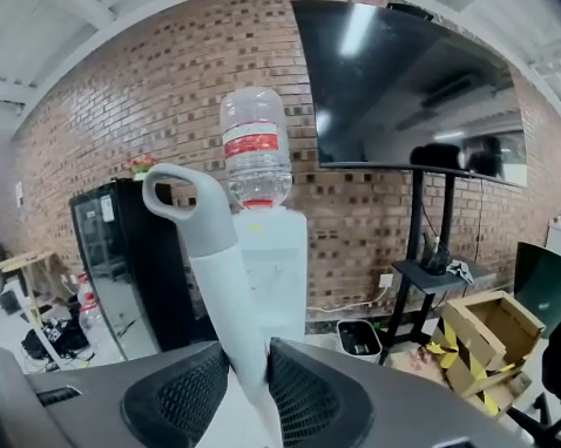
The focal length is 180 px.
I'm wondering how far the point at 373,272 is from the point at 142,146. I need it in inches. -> 66.4 in
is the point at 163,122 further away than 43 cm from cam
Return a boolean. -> true
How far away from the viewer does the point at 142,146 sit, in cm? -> 89.3 cm
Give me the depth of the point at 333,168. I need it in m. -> 0.594 m
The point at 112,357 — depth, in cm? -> 67.3 cm
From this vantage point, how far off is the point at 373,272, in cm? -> 106.8 cm
